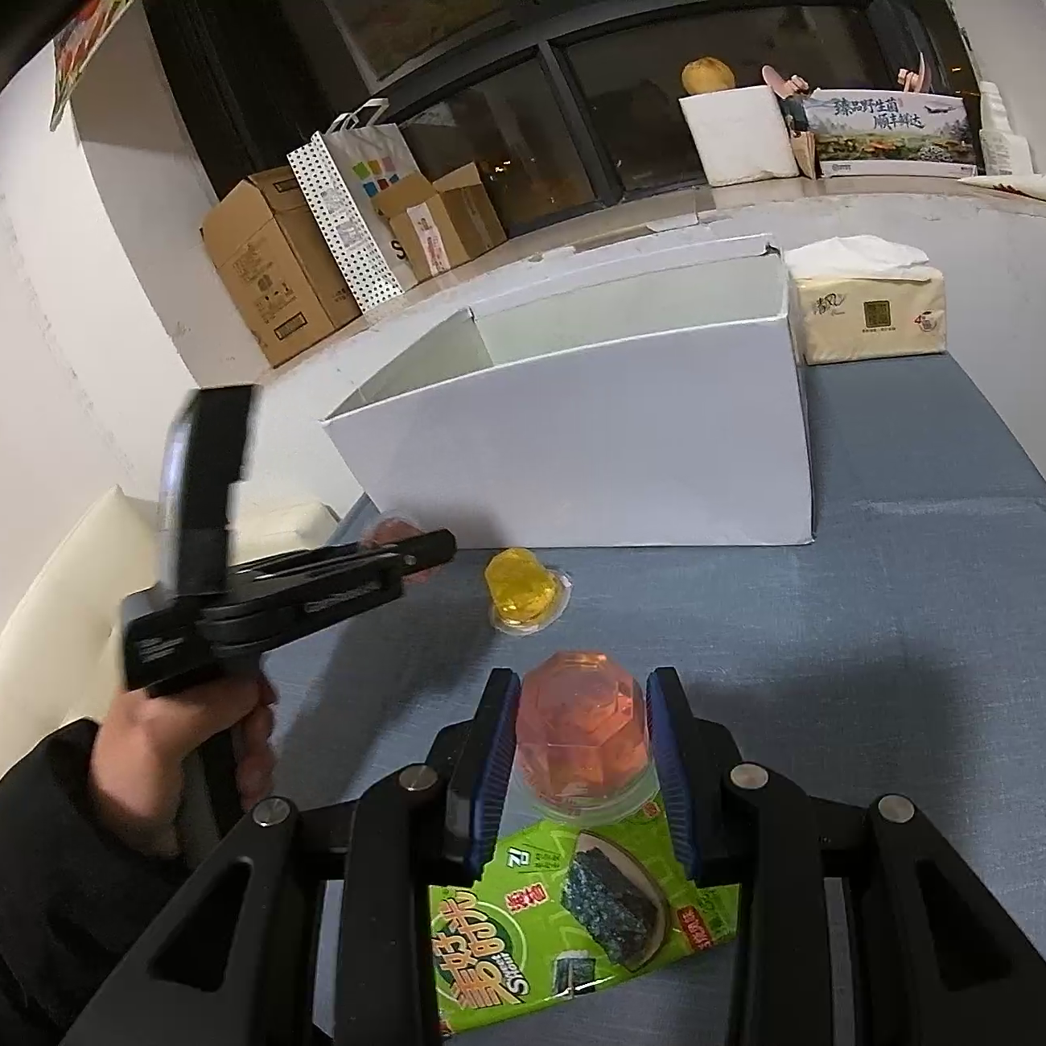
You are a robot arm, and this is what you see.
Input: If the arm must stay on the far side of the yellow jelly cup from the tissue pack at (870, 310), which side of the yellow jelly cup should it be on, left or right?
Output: left
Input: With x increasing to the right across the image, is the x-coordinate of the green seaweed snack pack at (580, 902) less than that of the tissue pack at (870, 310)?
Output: yes
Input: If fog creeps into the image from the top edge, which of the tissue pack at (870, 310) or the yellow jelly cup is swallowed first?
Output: the tissue pack
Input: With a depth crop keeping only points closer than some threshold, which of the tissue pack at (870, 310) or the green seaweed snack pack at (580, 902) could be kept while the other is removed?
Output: the green seaweed snack pack
